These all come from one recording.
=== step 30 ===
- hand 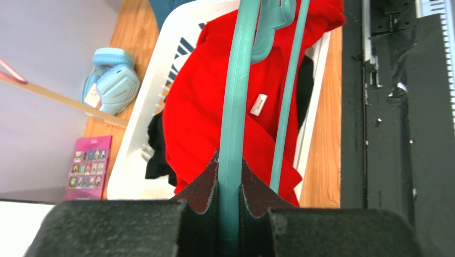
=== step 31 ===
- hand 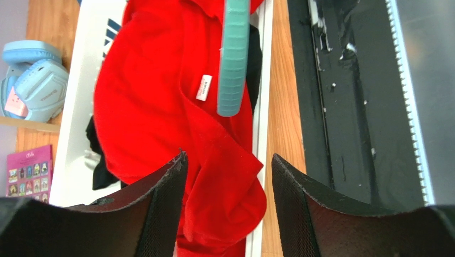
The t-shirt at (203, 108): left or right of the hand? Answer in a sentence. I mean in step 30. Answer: For the t-shirt at (203, 108), it's left.
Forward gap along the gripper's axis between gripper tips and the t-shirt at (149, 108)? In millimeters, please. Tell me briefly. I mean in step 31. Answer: 93 mm from the fingertips.
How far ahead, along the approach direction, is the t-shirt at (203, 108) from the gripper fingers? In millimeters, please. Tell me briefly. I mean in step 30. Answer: Around 129 mm forward.
